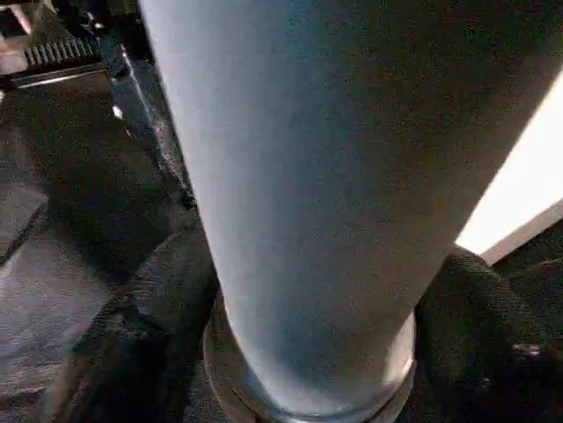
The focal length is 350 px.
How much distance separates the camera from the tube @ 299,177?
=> Somewhere near 4.5 cm.
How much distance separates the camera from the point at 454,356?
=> Somewhere near 7.0 cm.
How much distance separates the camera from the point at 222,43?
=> Somewhere near 3.7 cm.
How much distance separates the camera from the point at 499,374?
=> Somewhere near 6.2 cm.
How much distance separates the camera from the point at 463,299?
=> Somewhere near 7.4 cm.
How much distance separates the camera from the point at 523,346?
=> Somewhere near 6.2 cm.
